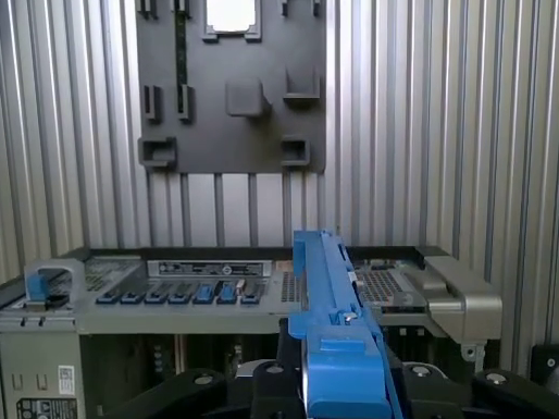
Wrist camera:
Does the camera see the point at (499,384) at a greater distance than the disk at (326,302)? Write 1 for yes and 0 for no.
0

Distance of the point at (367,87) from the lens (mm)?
Roughly 483 mm from the viewpoint.

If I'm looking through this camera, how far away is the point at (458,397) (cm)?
Close to 10.6 cm.

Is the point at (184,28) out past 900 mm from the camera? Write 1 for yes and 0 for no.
0

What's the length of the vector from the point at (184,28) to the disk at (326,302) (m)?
approx 0.410 m

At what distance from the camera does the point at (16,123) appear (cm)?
Roughly 48.9 cm.

